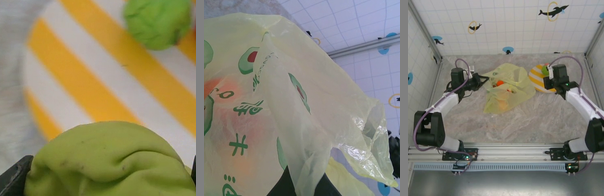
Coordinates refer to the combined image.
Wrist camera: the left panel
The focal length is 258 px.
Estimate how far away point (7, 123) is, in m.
0.256
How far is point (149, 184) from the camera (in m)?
0.074
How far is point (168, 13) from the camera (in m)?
0.236
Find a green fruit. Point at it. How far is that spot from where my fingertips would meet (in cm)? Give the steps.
Where the fingertips would meet: pixel (114, 169), depth ~ 9.5 cm
Green fruit: pixel (158, 14), depth ~ 23.8 cm
Forward = object depth - fingertip depth = 23.8 - 9.5 = 14.3 cm
Right of the fingertips ~ 4.3 cm
Down from the fingertips ~ -9.2 cm
Distance = sqrt(forward**2 + right**2 + down**2) = sqrt(14.3**2 + 4.3**2 + (-9.2)**2) = 17.5 cm
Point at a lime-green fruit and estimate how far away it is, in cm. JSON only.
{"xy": [110, 170], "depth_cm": 7.4}
